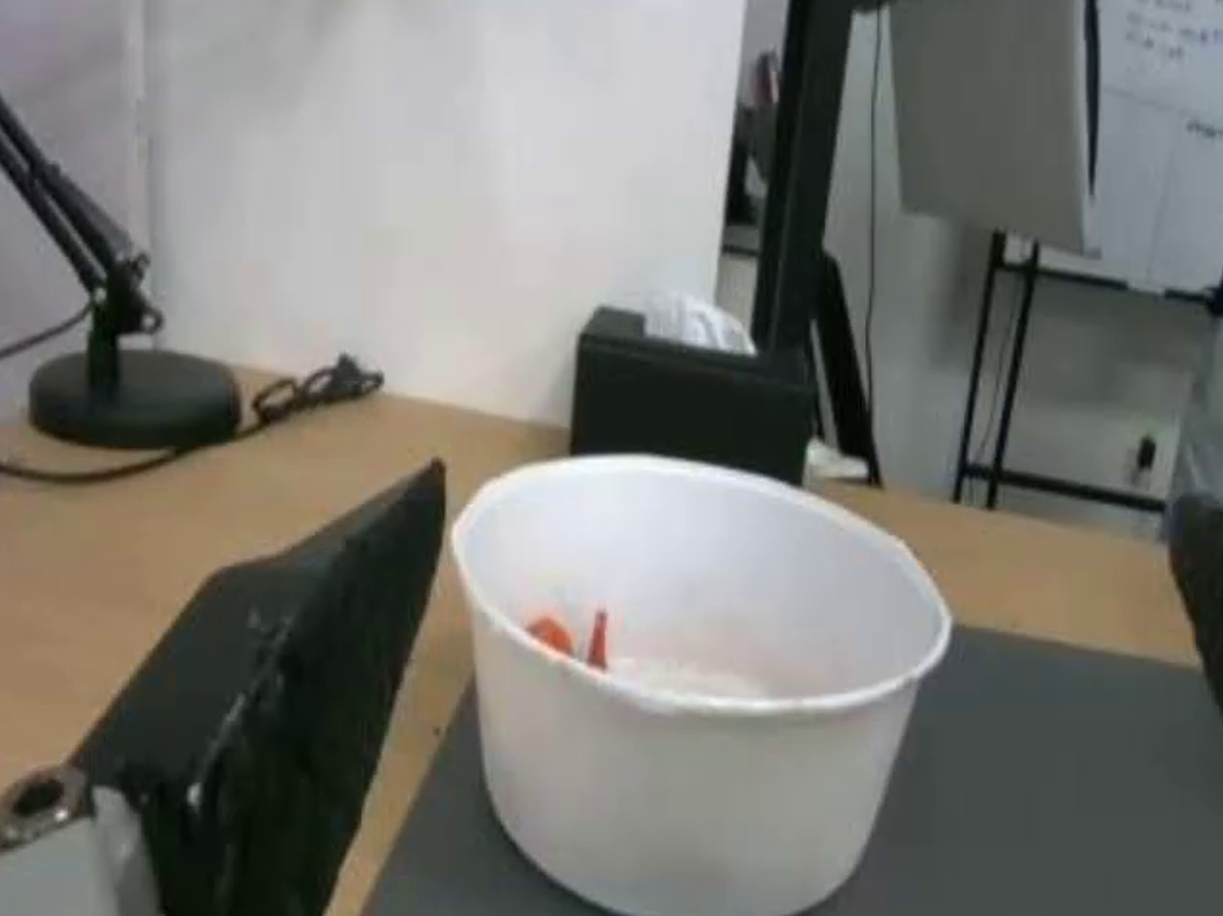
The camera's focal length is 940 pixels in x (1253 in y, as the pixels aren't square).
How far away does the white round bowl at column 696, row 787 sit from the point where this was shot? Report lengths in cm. 36.1cm
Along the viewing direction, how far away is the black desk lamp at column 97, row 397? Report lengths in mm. 708mm
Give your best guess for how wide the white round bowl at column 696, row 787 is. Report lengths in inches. 7.2in
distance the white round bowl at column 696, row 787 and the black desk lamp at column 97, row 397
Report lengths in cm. 60.3cm
